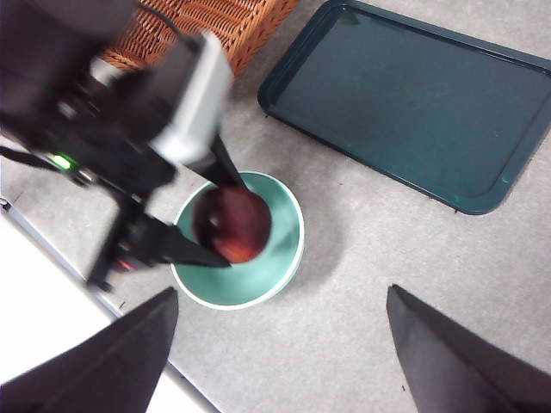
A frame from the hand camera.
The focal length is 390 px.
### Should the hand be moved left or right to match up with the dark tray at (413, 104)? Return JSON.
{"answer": "right"}

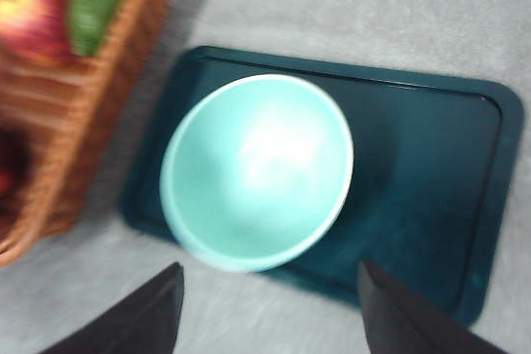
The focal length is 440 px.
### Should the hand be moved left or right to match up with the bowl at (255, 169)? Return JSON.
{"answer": "left"}

